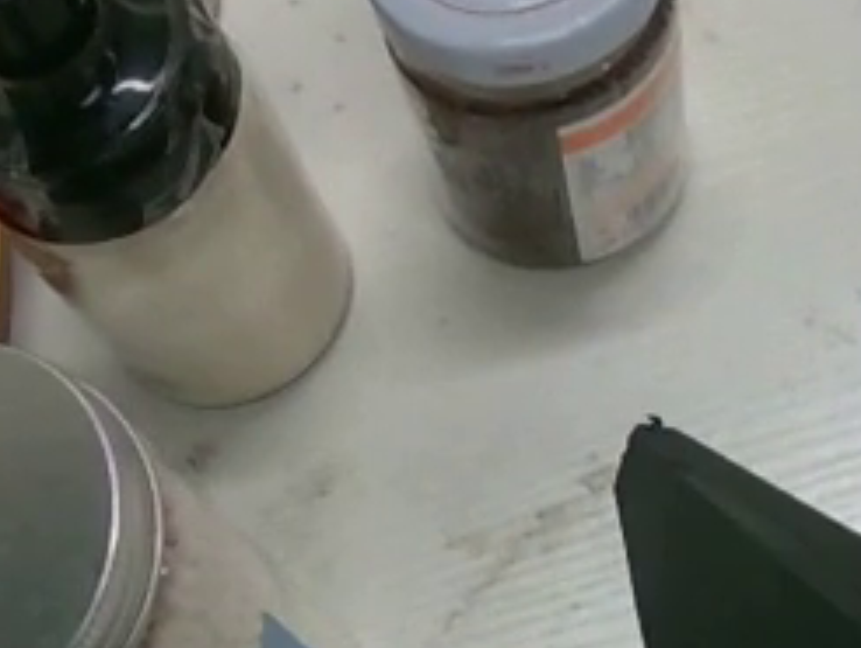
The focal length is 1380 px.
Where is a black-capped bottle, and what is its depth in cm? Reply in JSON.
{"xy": [103, 120], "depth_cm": 25.6}
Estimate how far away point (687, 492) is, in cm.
12.4
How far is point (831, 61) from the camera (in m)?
0.34
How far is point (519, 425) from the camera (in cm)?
32.4
